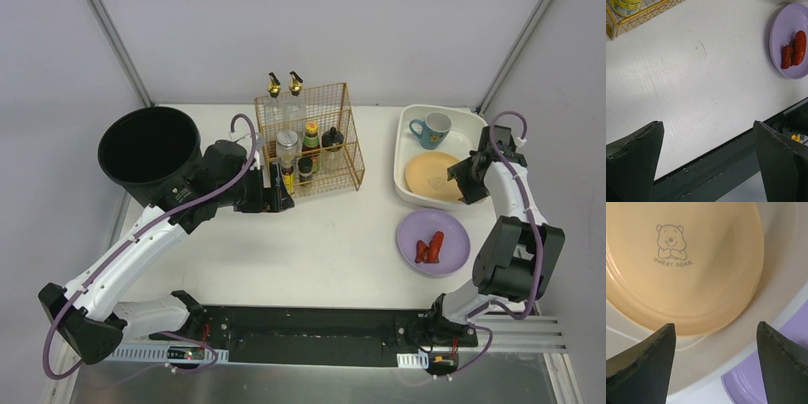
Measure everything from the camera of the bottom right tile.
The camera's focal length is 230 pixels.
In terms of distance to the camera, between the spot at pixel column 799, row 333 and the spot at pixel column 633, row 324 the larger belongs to the spot at pixel column 633, row 324.
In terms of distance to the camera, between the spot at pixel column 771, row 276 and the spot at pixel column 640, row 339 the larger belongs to the spot at pixel column 640, row 339.
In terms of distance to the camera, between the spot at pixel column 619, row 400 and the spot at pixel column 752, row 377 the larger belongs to the spot at pixel column 752, row 377.
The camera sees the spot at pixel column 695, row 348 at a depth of 0.262 metres.
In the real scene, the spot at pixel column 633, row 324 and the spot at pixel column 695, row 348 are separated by 0.098 metres, point to point.
